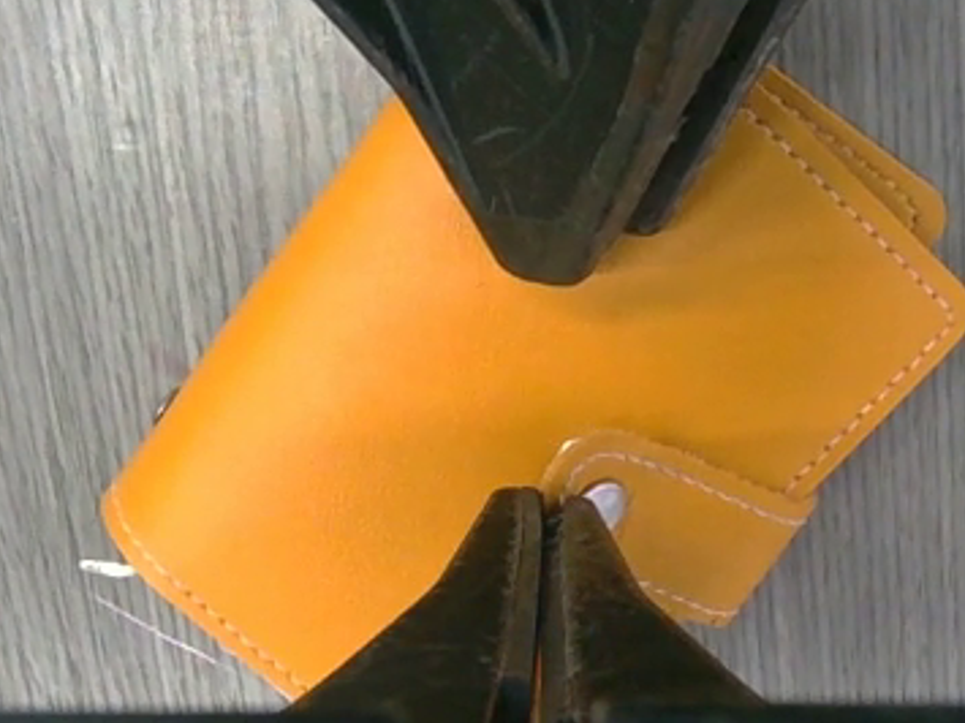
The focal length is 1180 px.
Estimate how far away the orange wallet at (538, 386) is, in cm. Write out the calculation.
True size ≈ 7.8 cm
Endpoints: (307, 213), (772, 562)
Size in the image = √((772 - 307)² + (562 - 213)²) = 581 px
Depth = focal length · true size / size in the image = 1180 · 7.8 / 581 = 15.8 cm
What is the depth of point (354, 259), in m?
0.15
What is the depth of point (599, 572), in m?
0.11
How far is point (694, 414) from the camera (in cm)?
15.5
